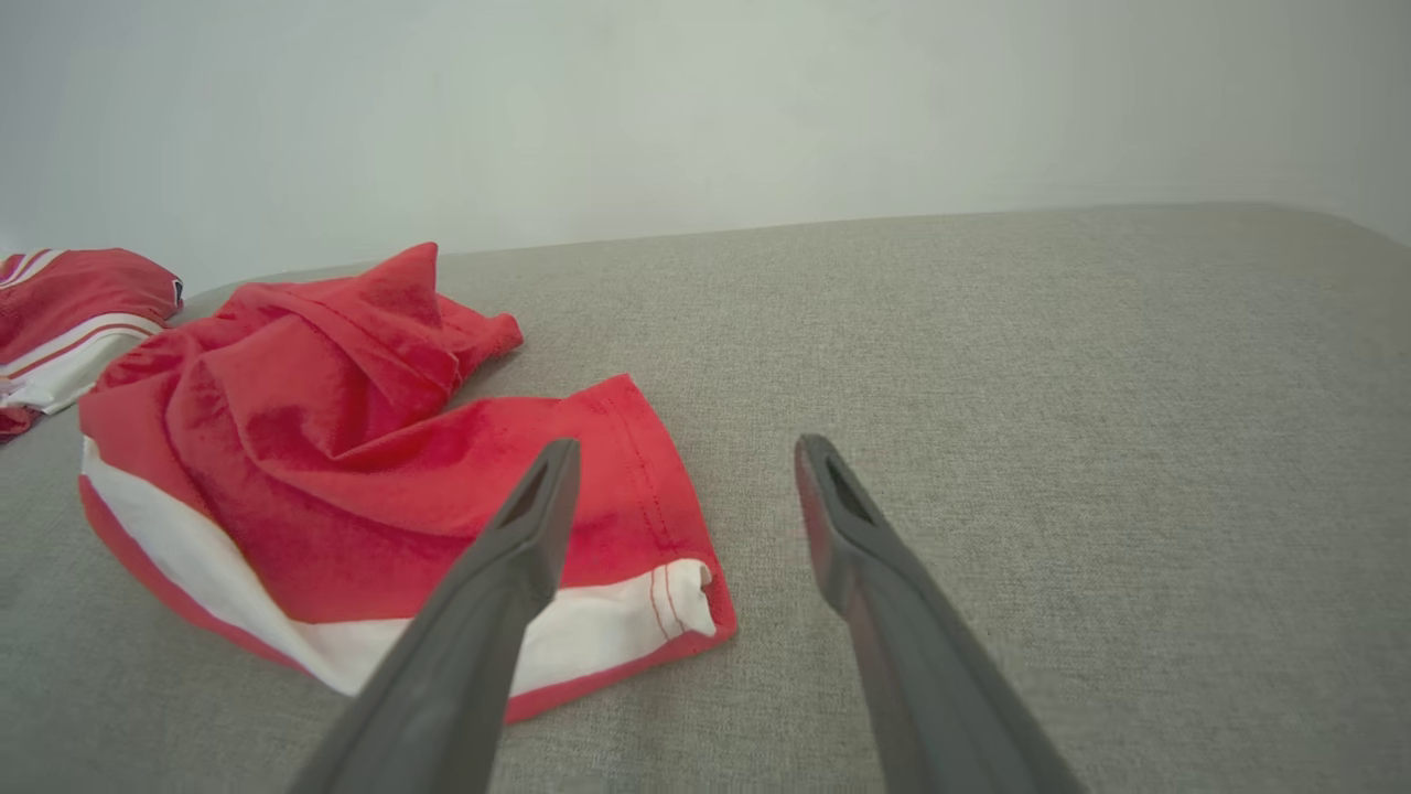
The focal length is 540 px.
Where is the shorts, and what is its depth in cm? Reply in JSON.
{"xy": [332, 463], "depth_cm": 18.6}
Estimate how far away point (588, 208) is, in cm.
61.7
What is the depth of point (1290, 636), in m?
0.14
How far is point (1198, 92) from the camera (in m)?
0.46
